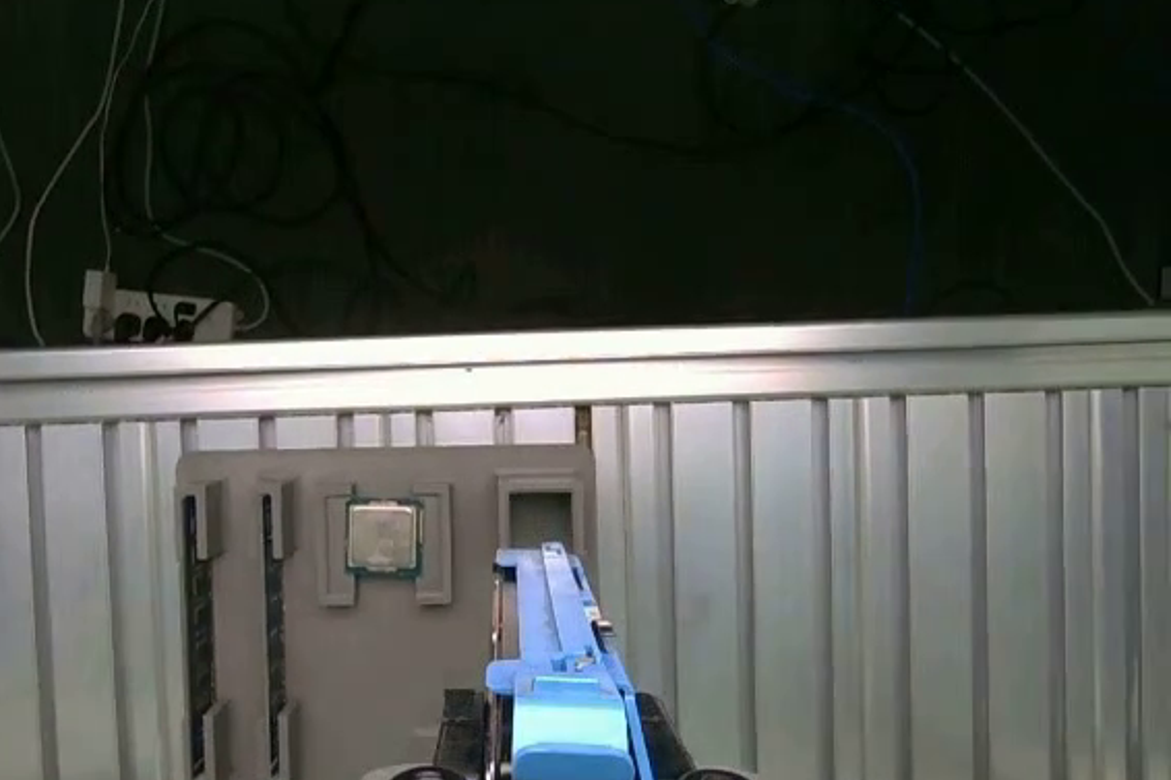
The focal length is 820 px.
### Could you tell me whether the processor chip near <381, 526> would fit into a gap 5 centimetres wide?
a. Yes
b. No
a.

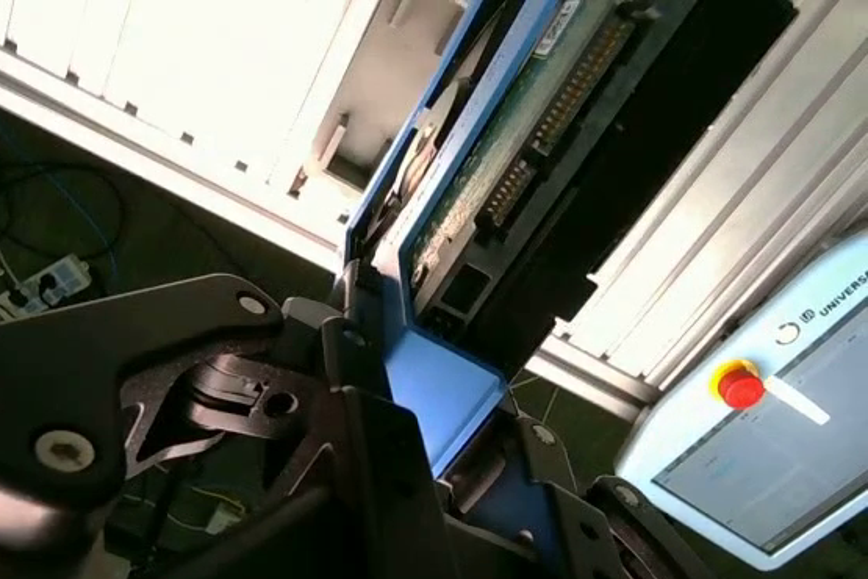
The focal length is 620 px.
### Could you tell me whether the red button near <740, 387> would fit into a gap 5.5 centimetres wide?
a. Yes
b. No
a.

